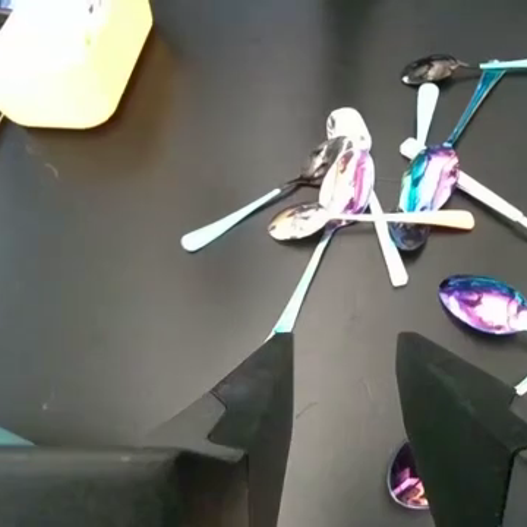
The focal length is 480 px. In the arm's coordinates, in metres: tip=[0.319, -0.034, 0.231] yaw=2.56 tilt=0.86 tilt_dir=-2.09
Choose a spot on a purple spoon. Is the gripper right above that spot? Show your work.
Purple spoon: pixel (404, 476)
Where the gripper would land: (345, 468)
Gap right in the picture ≈ 0.038 m
Gap up in the picture ≈ -0.006 m
Picture right, in the arm's axes = (cos(yaw), sin(yaw)) = (cos(2.56), sin(2.56)) = (-0.836, 0.549)
Picture up, in the arm's axes = (-sin(yaw), cos(yaw)) = (-0.549, -0.836)
Move = gap right * picture right + gap up * picture up = 0.038 * (-0.836, 0.549) + (-0.006) * (-0.549, -0.836) = (-0.028, 0.026) m
Target = tip + move = (0.319, -0.034) + (-0.028, 0.026) = (0.291, -0.008) m
Distance to move = sqrt((-0.028)^2 + 0.026^2) = 0.038 m
Lined up (within 0.02 m)? 0.038 >= 0.02, so no
